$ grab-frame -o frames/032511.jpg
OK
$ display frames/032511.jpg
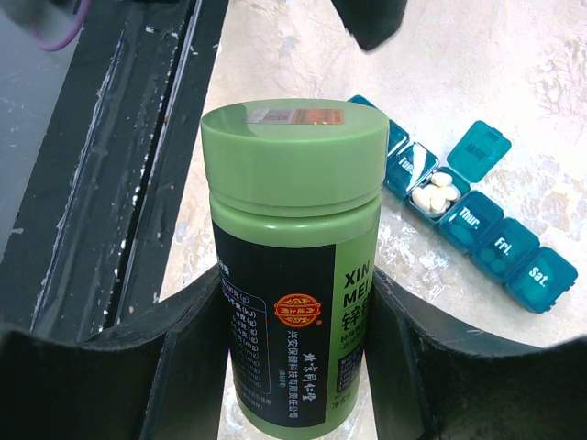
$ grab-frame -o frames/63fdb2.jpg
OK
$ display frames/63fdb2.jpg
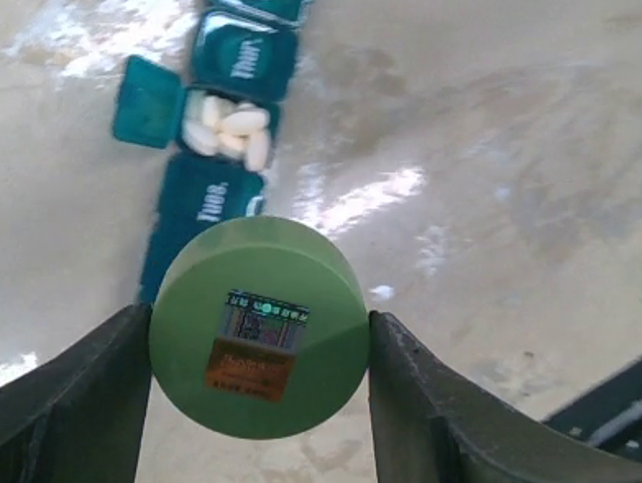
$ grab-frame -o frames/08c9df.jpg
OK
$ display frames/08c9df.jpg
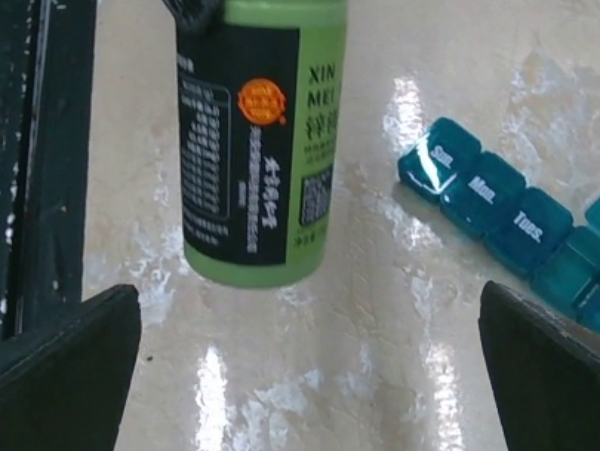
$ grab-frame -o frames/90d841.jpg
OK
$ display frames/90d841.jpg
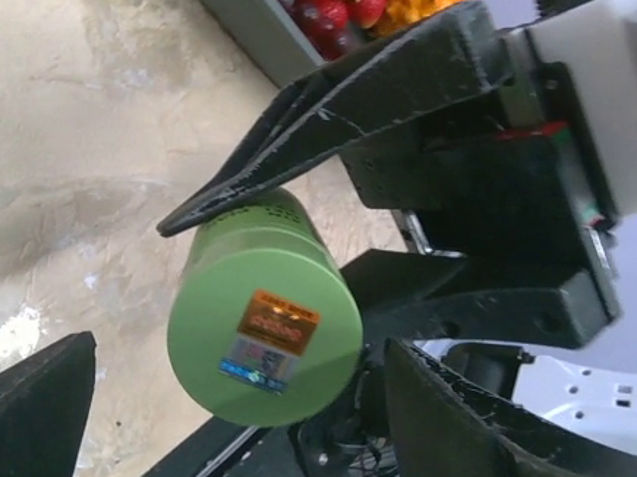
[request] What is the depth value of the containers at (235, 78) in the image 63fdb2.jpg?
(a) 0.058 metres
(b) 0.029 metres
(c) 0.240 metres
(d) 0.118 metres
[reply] c
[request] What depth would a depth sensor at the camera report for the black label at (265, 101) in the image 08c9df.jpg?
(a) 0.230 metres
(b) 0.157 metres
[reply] b
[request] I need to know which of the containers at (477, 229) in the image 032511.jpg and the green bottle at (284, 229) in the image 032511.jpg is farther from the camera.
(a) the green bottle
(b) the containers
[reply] b
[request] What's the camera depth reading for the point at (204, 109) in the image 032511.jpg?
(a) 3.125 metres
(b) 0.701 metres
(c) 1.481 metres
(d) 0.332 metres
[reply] d
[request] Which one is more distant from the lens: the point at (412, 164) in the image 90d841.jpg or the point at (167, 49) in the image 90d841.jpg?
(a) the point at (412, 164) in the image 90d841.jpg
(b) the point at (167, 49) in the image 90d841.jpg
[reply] b
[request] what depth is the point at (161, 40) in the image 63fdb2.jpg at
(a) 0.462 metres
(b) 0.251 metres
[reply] b
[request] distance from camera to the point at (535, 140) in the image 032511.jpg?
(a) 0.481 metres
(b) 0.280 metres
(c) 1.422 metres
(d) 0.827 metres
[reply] b
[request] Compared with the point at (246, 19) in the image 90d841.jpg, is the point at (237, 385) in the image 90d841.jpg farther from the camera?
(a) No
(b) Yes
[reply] a
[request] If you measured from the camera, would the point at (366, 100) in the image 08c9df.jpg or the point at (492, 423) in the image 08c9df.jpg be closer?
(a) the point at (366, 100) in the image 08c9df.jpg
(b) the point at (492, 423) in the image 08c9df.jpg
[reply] b
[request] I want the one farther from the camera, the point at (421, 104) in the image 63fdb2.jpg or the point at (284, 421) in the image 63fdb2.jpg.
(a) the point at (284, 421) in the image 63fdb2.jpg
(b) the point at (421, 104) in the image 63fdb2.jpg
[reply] b
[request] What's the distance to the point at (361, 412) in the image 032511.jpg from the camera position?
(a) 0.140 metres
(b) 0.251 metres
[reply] b
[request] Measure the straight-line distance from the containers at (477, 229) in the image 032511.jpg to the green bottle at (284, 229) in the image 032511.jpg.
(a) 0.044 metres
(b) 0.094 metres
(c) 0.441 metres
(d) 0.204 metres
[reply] d
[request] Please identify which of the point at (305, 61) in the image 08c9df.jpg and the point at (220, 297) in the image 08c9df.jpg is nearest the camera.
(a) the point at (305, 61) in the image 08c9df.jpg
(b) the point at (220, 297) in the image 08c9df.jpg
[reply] a
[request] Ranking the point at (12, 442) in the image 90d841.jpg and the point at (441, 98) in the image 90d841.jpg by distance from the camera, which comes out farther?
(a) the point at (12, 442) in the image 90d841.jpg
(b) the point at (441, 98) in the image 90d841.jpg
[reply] b
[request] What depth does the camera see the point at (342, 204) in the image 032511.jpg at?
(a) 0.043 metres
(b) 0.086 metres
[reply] b
